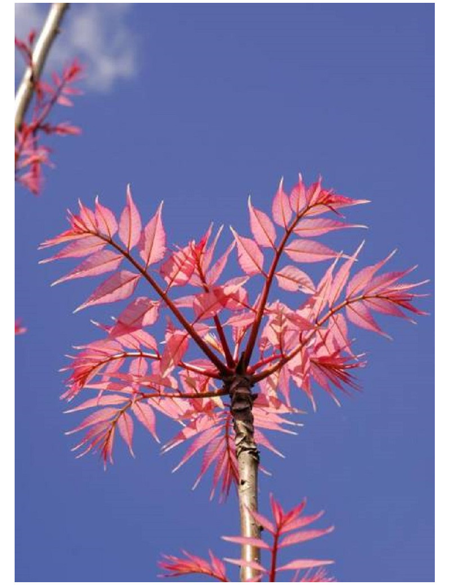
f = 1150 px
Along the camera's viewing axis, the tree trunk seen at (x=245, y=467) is 102.1 cm out.
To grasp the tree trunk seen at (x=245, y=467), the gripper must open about 1.7 cm.
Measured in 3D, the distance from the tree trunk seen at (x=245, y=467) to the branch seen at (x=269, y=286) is 18.5 cm.
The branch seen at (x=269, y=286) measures 0.5 cm across.
